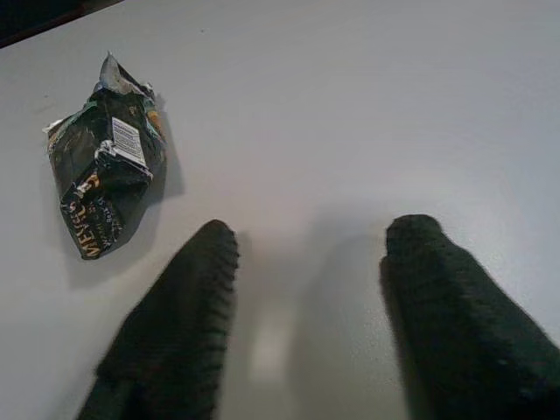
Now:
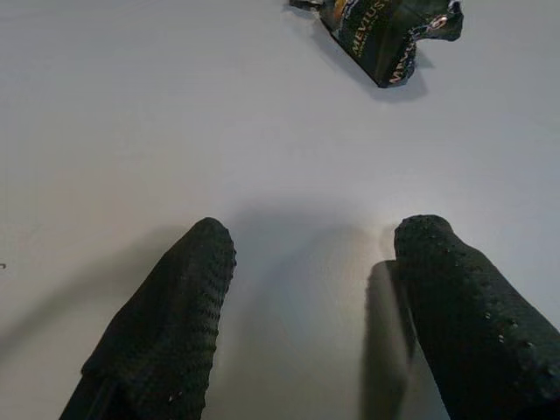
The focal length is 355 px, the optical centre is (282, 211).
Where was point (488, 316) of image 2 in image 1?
on the gripper
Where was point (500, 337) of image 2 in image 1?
on the gripper
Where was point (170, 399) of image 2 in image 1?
on the gripper
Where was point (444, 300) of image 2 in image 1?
on the gripper
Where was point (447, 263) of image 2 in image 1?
on the gripper
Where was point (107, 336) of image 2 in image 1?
on the gripper
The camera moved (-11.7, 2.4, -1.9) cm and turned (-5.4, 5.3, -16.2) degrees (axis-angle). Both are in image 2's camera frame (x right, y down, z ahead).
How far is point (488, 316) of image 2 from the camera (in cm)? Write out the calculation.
Same point in image 1: it moves with the camera, so can't triangulate
Depth by eye: about 6.0 cm
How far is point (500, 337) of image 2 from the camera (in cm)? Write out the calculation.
Same point in image 1: it moves with the camera, so can't triangulate
Depth by eye: about 5.8 cm
